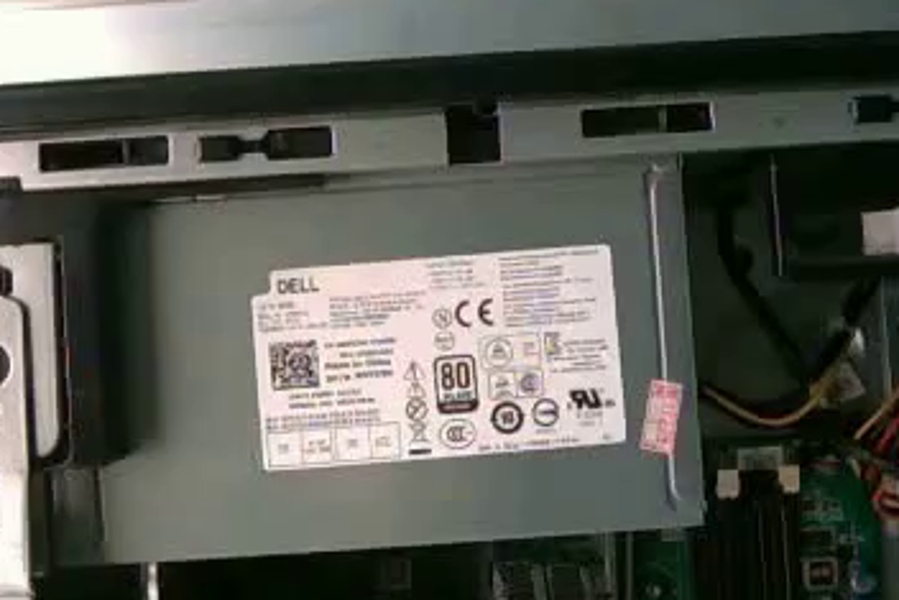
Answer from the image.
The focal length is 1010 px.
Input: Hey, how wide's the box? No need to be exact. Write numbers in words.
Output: Eight centimetres.
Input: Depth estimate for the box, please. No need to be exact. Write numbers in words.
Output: Twenty-one centimetres.
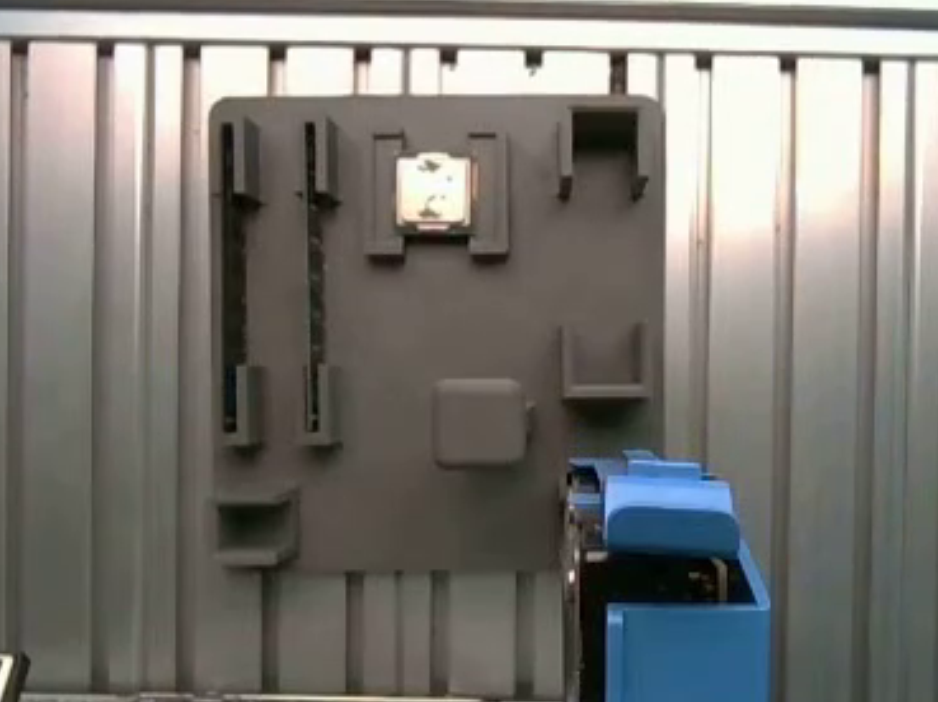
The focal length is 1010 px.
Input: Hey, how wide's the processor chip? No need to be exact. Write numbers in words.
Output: Three centimetres.
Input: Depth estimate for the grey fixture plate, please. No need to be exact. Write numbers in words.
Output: Forty-six centimetres.
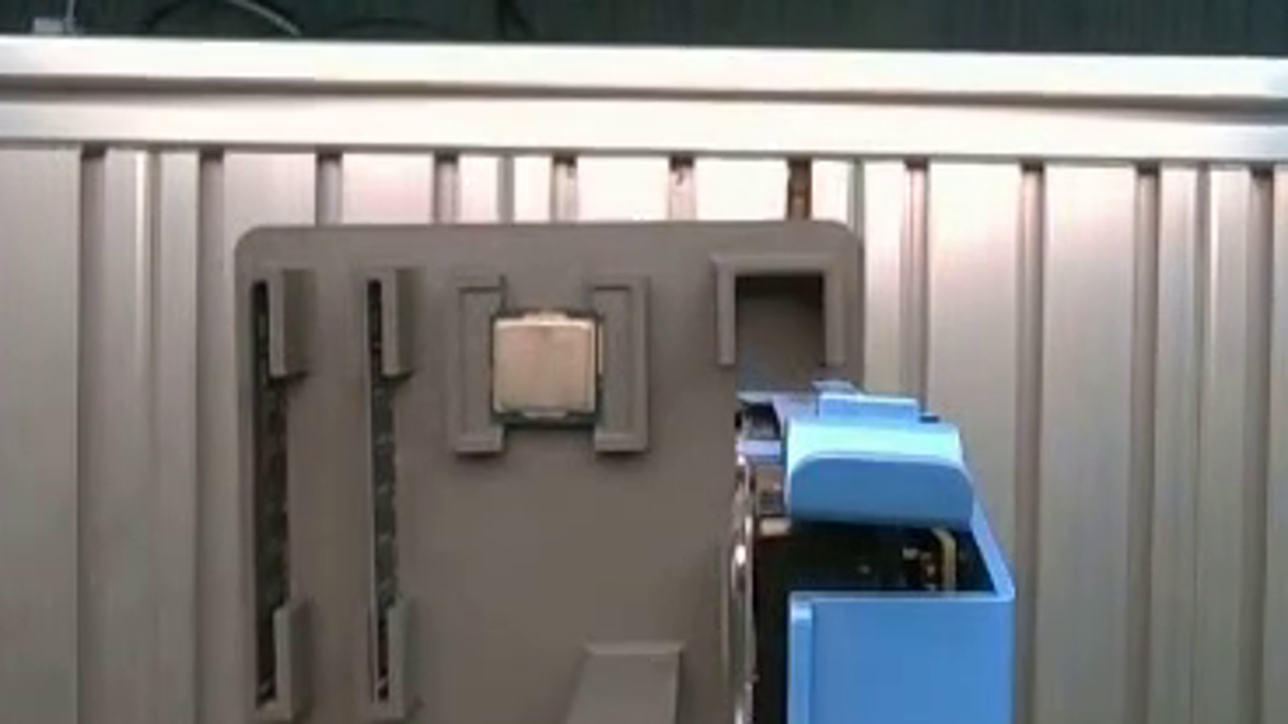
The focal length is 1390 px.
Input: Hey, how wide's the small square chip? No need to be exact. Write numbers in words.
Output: Three centimetres.
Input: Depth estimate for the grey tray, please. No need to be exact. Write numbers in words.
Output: Forty-six centimetres.
